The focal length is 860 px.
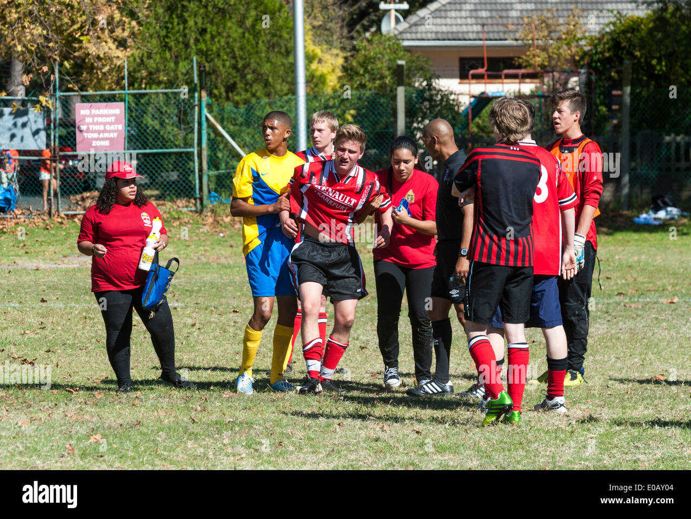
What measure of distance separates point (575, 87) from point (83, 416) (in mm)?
19801

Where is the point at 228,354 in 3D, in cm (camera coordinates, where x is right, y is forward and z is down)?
(-114, 839, 93)

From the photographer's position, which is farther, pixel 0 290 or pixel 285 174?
pixel 0 290

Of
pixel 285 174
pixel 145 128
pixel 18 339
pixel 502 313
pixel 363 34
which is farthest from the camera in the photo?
pixel 363 34

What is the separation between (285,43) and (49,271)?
33.1ft

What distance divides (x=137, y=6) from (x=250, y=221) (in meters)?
14.3

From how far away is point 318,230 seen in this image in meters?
6.48

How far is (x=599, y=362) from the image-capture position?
8.00 meters

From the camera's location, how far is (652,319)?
9943 millimetres

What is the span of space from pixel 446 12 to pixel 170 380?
94.1ft

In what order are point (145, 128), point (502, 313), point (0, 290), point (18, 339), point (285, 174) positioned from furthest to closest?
1. point (145, 128)
2. point (0, 290)
3. point (18, 339)
4. point (285, 174)
5. point (502, 313)

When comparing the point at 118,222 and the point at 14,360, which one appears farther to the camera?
the point at 14,360

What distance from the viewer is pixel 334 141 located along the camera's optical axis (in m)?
6.54

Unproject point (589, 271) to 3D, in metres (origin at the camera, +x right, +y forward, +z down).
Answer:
(1.98, 6.97, 0.10)

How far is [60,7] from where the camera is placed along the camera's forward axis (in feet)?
58.4

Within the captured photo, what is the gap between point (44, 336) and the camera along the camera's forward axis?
875cm

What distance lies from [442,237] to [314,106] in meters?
12.9

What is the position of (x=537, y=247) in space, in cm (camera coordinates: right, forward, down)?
(129, 576, -8)

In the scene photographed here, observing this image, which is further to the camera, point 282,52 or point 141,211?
point 282,52

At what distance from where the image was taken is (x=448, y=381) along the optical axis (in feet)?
22.6

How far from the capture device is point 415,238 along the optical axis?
22.6ft

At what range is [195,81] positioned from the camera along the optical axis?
1748 centimetres

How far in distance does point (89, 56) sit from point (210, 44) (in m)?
2.80
